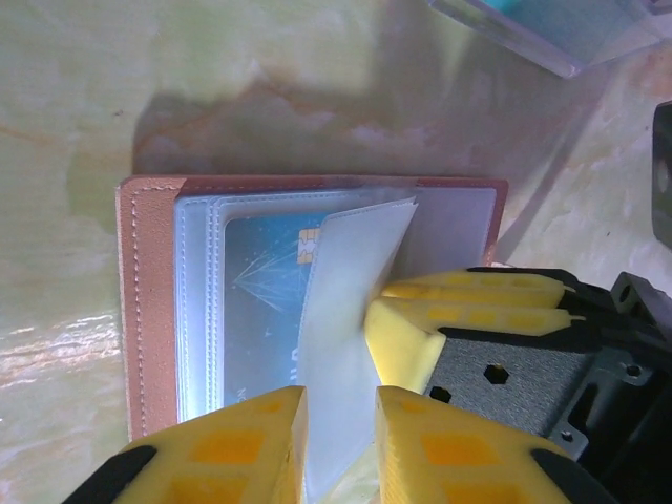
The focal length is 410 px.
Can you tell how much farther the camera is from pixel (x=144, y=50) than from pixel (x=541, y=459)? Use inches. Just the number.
1.4
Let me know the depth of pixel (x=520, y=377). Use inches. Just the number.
4.1
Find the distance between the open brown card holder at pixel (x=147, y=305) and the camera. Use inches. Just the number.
4.5
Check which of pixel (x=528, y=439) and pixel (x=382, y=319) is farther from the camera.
pixel (x=382, y=319)
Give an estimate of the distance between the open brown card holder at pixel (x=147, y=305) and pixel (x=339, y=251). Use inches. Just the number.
2.4
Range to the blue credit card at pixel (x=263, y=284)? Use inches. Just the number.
4.9
